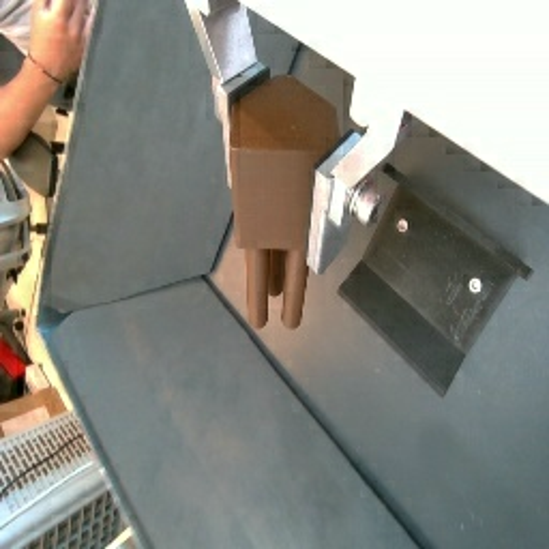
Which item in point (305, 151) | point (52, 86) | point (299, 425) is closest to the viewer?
point (305, 151)

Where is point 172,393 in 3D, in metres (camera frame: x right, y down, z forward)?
(-0.120, 0.112, 0.420)

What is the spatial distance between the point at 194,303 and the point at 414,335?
0.945 ft

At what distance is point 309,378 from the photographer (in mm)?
406

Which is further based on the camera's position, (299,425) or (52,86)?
(52,86)

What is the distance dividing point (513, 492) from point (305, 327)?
229 millimetres

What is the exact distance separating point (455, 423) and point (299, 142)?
0.30 m

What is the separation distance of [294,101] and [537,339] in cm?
28.3

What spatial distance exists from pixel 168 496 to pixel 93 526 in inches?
44.04

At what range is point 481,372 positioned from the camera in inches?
12.12

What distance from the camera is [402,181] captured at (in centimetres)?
27.9

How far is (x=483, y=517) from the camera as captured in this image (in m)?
0.31

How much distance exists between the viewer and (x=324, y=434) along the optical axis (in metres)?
0.39

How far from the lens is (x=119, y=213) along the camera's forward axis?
43.6 cm

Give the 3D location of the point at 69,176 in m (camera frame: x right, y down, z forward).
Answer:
(-0.247, -0.091, 0.413)

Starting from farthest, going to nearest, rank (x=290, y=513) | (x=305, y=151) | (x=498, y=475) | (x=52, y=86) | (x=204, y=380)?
(x=52, y=86), (x=204, y=380), (x=290, y=513), (x=498, y=475), (x=305, y=151)

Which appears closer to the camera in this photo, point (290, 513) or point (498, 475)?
point (498, 475)

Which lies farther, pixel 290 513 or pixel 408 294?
pixel 290 513

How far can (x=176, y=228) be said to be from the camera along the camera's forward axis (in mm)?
450

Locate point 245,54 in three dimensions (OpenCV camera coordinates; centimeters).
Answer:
(-0.9, -6.6, 13.4)

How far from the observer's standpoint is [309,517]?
1.160ft

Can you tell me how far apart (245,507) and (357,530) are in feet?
0.39

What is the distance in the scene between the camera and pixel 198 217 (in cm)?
44.7
